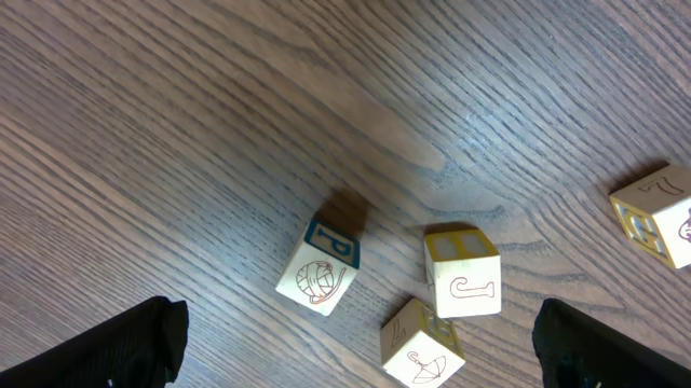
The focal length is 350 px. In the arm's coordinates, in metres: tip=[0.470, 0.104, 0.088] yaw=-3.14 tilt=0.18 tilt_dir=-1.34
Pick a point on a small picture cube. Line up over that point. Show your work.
Small picture cube: at (317, 276)
Where the gripper would land: (352, 209)
Offset right in the picture ≈ -0.015 m
Offset up in the picture ≈ -0.023 m
Picture right, in the arm's axes = (cos(yaw), sin(yaw)) = (cos(-3.14), sin(-3.14)) = (-1.000, -0.002)
Picture up, in the arm's axes = (-sin(yaw), cos(yaw)) = (0.002, -1.000)
Move = offset right * picture right + offset up * picture up = -0.015 * (-1.000, -0.002) + (-0.023) * (0.002, -1.000) = (0.015, 0.023) m
Target = tip + move = (0.470, 0.104) + (0.015, 0.023) = (0.485, 0.127) m
Distance to move = sqrt(0.015^2 + 0.023^2) = 0.027 m
Lined up to begin with (within 0.02 m)? 0.027 >= 0.02, so no
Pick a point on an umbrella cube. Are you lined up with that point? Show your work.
Umbrella cube: at (423, 357)
Where the gripper would land: (352, 209)
Offset right in the picture ≈ 0.037 m
Offset up in the picture ≈ -0.067 m
Picture right, in the arm's axes = (cos(yaw), sin(yaw)) = (cos(-3.14), sin(-3.14)) = (-1.000, -0.002)
Picture up, in the arm's axes = (-sin(yaw), cos(yaw)) = (0.002, -1.000)
Move = offset right * picture right + offset up * picture up = 0.037 * (-1.000, -0.002) + (-0.067) * (0.002, -1.000) = (-0.037, 0.067) m
Target = tip + move = (0.470, 0.104) + (-0.037, 0.067) = (0.433, 0.171) m
Distance to move = sqrt((-0.037)^2 + 0.067^2) = 0.077 m
Lined up (within 0.02 m)? 0.077 >= 0.02, so no
